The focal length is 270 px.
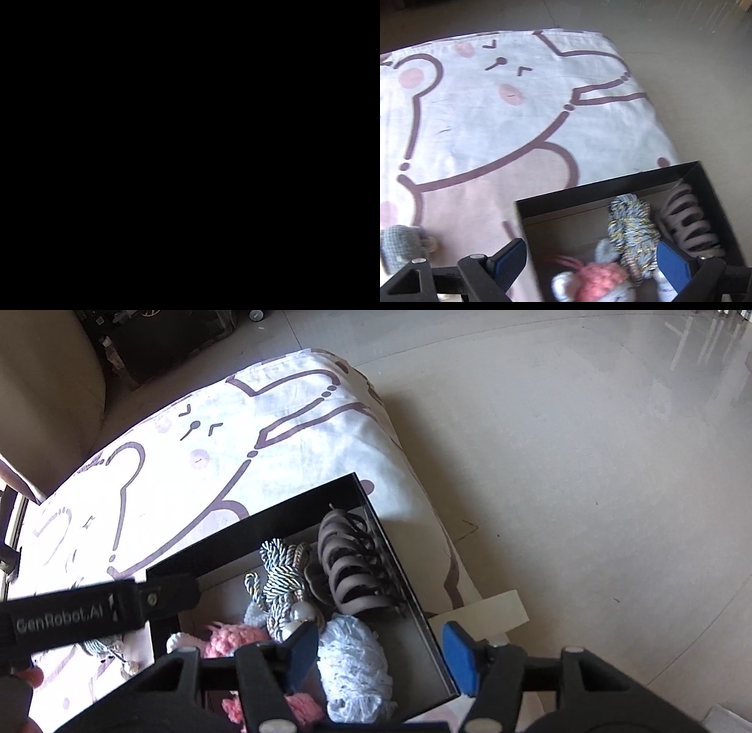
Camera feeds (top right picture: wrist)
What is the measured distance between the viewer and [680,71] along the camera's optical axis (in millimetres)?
765

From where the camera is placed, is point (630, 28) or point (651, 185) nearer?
point (651, 185)

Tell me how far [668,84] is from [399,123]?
2.204ft

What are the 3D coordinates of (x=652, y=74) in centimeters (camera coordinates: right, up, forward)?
(24.5, 22.8, 72.9)

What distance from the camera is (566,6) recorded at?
2.940ft

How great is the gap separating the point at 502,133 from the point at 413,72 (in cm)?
20.9

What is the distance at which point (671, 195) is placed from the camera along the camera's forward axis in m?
0.258

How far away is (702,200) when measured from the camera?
0.855 ft

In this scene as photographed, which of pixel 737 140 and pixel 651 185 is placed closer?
pixel 651 185

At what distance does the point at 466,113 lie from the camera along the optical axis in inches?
13.43

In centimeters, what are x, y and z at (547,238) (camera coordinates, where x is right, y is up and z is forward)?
(-2.0, -8.8, 26.0)

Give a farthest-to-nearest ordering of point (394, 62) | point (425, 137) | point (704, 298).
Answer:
point (394, 62) > point (425, 137) > point (704, 298)

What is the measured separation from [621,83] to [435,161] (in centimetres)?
29.7

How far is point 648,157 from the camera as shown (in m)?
0.343

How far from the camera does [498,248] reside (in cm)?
25.2

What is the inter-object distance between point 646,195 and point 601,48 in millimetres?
294

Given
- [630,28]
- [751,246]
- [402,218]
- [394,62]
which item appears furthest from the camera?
[630,28]

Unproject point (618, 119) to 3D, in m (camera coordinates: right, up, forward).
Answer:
(0.073, 0.044, 0.368)

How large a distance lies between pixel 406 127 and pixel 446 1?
80.4cm

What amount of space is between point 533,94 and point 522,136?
0.249 feet

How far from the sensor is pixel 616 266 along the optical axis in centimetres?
21.5

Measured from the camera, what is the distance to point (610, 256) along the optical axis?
243 mm
